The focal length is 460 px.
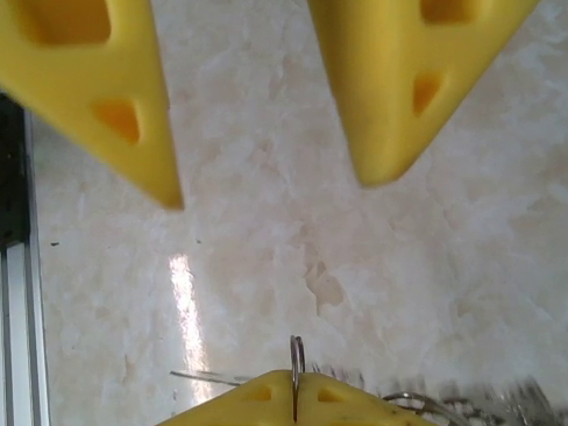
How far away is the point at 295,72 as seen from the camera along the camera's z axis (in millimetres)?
461

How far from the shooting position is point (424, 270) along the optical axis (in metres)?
0.365

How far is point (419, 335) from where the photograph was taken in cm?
35.0

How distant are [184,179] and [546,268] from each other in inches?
12.94

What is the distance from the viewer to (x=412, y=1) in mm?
62

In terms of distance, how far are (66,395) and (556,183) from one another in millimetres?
463

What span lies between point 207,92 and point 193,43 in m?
0.070

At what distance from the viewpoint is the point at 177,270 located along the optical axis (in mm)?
428

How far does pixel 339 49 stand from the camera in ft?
0.277

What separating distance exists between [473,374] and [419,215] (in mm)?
129

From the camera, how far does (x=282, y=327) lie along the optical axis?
1.256 feet

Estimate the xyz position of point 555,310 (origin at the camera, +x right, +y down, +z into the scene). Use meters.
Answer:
(0.201, 0.072, 0.329)

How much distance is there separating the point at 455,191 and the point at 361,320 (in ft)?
0.436

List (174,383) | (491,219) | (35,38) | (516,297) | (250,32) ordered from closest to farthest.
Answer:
1. (35,38)
2. (516,297)
3. (491,219)
4. (174,383)
5. (250,32)

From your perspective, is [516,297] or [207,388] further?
[207,388]

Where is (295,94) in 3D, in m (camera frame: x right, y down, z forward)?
(0.011, -0.116, 0.453)

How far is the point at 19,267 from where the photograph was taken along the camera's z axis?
0.482 meters

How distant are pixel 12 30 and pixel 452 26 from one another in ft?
0.184

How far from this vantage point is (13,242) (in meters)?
0.486

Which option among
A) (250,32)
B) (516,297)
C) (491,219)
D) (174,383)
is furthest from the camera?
(250,32)

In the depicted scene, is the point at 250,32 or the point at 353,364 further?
the point at 250,32

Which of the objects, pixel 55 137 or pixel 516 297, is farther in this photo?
pixel 55 137

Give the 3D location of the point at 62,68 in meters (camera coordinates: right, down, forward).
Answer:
(-0.027, -0.017, 0.056)
